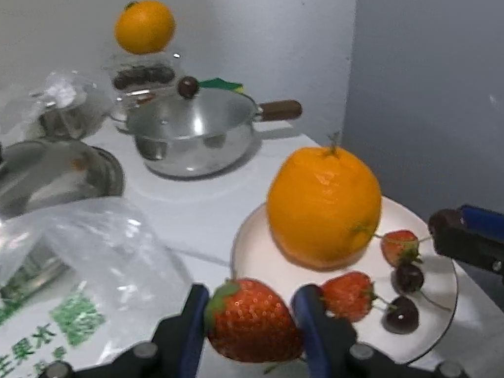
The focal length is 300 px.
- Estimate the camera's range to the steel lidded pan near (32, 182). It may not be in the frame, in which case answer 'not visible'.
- 10.6 inches.
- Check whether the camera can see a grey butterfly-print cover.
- No.
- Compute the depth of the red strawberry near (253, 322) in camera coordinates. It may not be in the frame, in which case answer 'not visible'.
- 3.7 inches.
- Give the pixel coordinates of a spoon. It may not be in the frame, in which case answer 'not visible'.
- not visible
